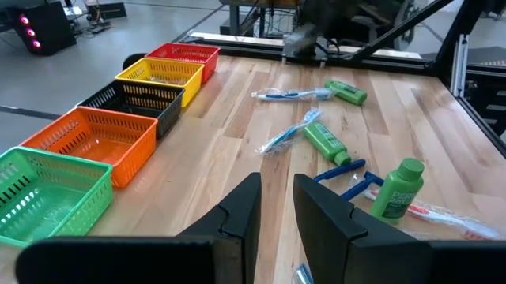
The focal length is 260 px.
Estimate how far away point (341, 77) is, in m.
0.667
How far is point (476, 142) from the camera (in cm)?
47.4
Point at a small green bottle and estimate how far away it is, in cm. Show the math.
Location: (345, 91)
Opposite edges: (325, 83), (364, 100)
Apparent size = √((364 - 325)² + (100 - 83)²) = 43 px
Actual size ≈ 9.9 cm
Depth = focal length · actual size / apparent size = 260 · 9.9 / 43 = 59.9 cm
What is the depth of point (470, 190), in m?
0.377
